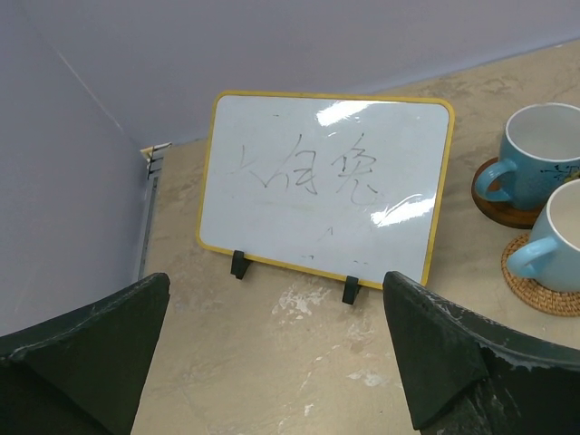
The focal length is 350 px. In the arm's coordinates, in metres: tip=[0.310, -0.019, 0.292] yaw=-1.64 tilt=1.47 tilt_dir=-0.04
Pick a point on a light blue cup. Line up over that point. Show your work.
Light blue cup: pixel (540, 140)
Spot straight below the gripper: (349, 397)
Error right in the picture: about 0.246 m
Error up in the picture: about 0.231 m
Picture right, in the arm's axes = (cos(yaw), sin(yaw)) = (cos(-1.64), sin(-1.64)) = (-0.069, -0.998)
Picture up, in the arm's axes = (-sin(yaw), cos(yaw)) = (0.998, -0.069)
Move = error right * picture right + error up * picture up = 0.246 * (-0.069, -0.998) + 0.231 * (0.998, -0.069) = (0.214, -0.261) m
Target = tip + move = (0.310, -0.019) + (0.214, -0.261) = (0.524, -0.280) m
Length of the move = sqrt(0.214^2 + (-0.261)^2) = 0.338 m
Lined up to begin with (within 0.02 m)? 0.338 >= 0.02, so no
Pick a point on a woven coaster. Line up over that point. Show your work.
Woven coaster: pixel (548, 301)
Spot straight below the gripper: (349, 397)
Error right in the picture: about 0.217 m
Error up in the picture: about 0.078 m
Picture right, in the arm's axes = (cos(yaw), sin(yaw)) = (cos(-1.64), sin(-1.64)) = (-0.069, -0.998)
Picture up, in the arm's axes = (-sin(yaw), cos(yaw)) = (0.998, -0.069)
Move = error right * picture right + error up * picture up = 0.217 * (-0.069, -0.998) + 0.078 * (0.998, -0.069) = (0.063, -0.222) m
Target = tip + move = (0.310, -0.019) + (0.063, -0.222) = (0.373, -0.241) m
Length of the move = sqrt(0.063^2 + (-0.222)^2) = 0.231 m
Lined up to begin with (within 0.02 m)? 0.231 >= 0.02, so no
